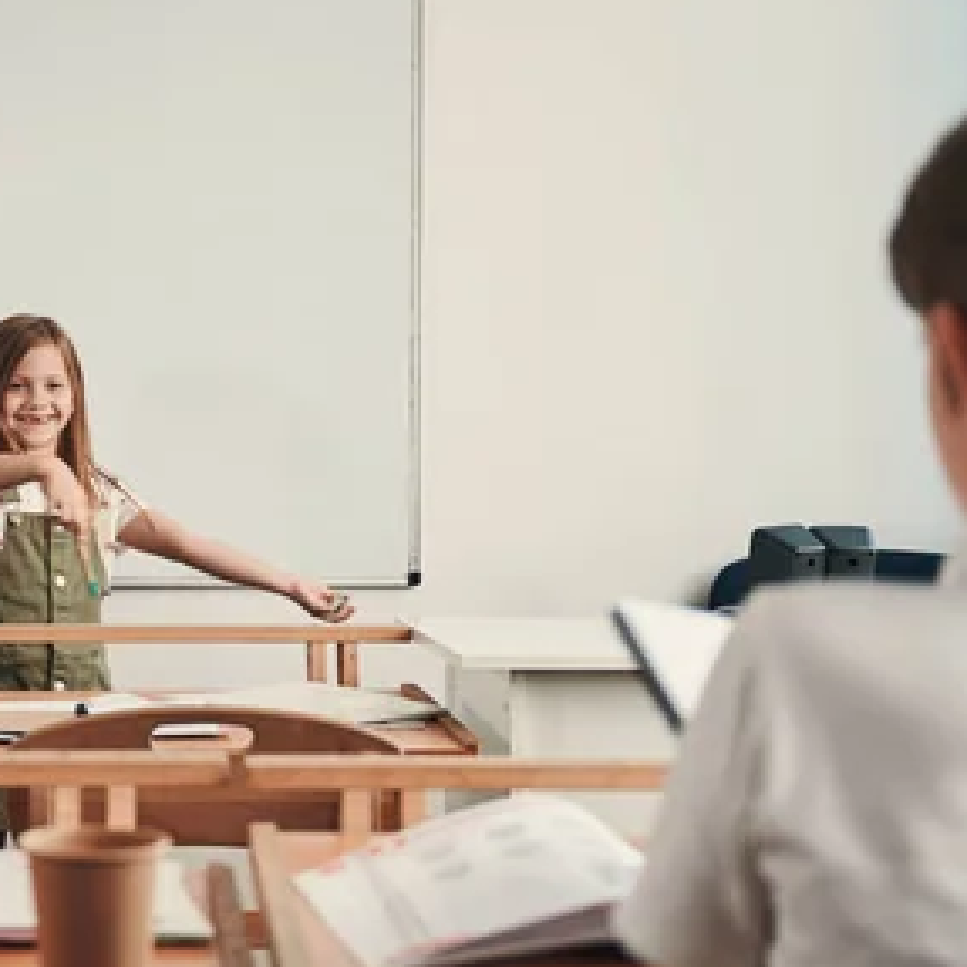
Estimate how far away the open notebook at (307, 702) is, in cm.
276.0
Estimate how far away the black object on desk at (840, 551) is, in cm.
268.2
